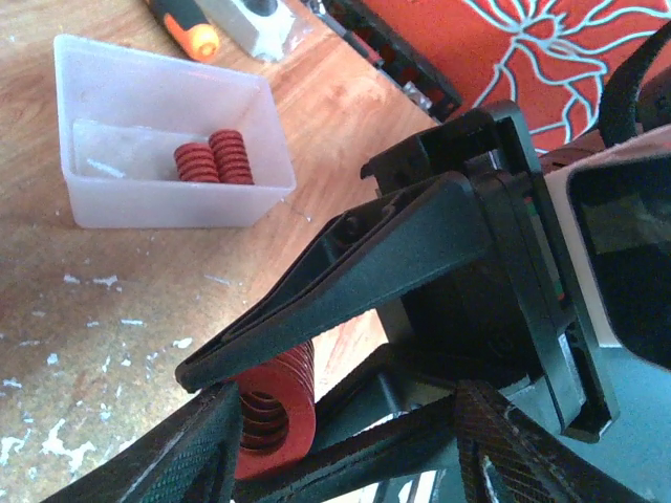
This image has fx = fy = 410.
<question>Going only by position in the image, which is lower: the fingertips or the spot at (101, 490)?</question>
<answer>the spot at (101, 490)</answer>
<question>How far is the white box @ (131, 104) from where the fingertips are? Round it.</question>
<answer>about 31 centimetres</answer>
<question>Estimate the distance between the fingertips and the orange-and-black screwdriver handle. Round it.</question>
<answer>about 39 centimetres</answer>
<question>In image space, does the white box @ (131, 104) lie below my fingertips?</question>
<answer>no</answer>
